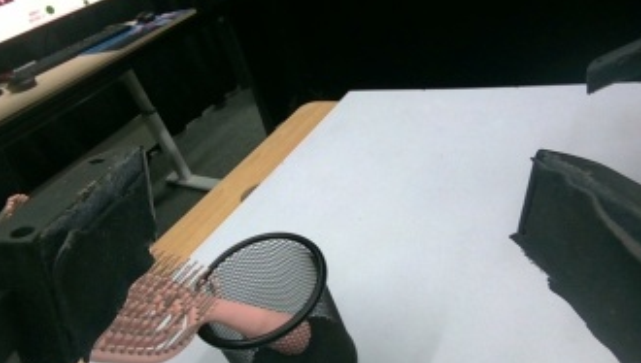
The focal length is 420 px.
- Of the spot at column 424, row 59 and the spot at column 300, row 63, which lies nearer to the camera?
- the spot at column 424, row 59
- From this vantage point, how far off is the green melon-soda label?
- not visible
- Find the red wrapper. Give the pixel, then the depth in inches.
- not in this picture
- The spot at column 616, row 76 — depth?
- ~11.8 inches
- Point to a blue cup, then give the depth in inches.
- no blue cup in this image
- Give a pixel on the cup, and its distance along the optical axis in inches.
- column 284, row 338, 9.3 inches
